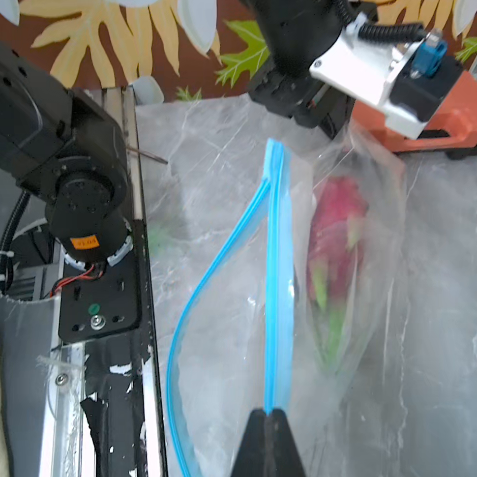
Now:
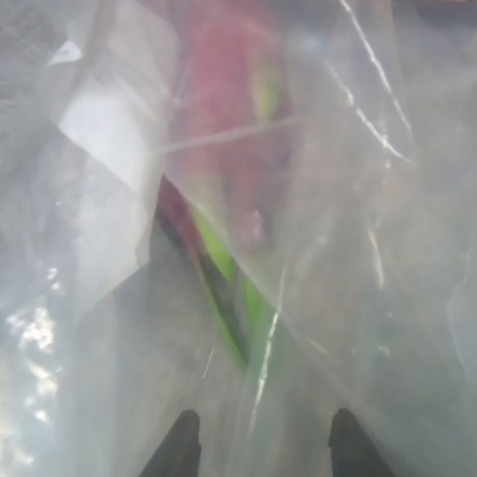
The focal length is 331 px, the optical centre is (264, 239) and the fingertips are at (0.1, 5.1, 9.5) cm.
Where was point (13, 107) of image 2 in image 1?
[226, 234]
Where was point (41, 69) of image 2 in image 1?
[235, 214]
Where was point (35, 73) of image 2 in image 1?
[232, 216]
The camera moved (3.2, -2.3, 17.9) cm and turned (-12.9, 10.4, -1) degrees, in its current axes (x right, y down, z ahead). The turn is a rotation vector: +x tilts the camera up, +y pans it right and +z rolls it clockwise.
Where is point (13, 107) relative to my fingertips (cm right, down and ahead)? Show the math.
Same point in image 1: (226, 234)
Lens distortion: small
Without the rotation = (226, 234) rotated by (12.9, -10.4, 1) degrees = (161, 155)
Shift in x = 161 - 13 = 148 px
Pixels from centre = 161 - 264 = -103 px
Depth = (focal length * move right - pixels from centre * move ahead) / shift = (331 * 3.2 - (-103) * 17.9) / 148 = (1059.2 - (-1843.7)) / 148 = 2902.9 / 148 = 19.6 cm
Right of the camera ≈ -14.9 cm
Down from the camera ≈ -7.3 cm
Offset = (right, down, depth) - fingertips = (-14.9, -7.3, 19.6) - (0.1, 5.1, 9.5) = (-15.0, -12.4, 10.1) cm
Between the fingers? no
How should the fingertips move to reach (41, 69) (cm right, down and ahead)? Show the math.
Same point in image 1: (235, 214)
Lens distortion: small
Without the rotation = (235, 214) rotated by (12.9, -10.4, 1) degrees = (171, 133)
Shift in x = 171 - 41 = 130 px
Pixels from centre = 171 - 264 = -93 px
Depth = (focal length * move right - pixels from centre * move ahead) / shift = (331 * 3.2 - (-93) * 17.9) / 130 = (1059.2 - (-1664.7)) / 130 = 2723.9 / 130 = 21.0 cm
Right of the camera ≈ -14.2 cm
Down from the camera ≈ -10.1 cm
Offset = (right, down, depth) - fingertips = (-14.2, -10.1, 21.0) - (0.1, 5.1, 9.5) = (-14.3, -15.2, 11.5) cm
Between the fingers? no
